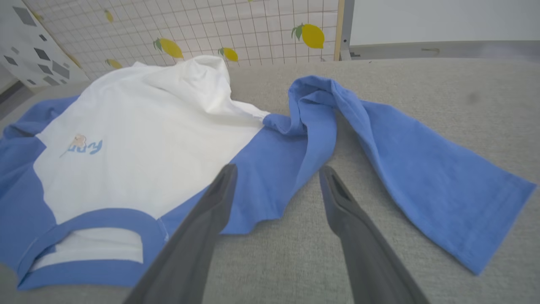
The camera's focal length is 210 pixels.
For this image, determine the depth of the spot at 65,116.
32.9 cm.
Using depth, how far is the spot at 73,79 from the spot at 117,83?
113.0 cm.
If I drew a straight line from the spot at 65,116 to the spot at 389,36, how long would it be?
111.5 cm.
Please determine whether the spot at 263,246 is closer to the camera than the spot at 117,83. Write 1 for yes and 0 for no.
1
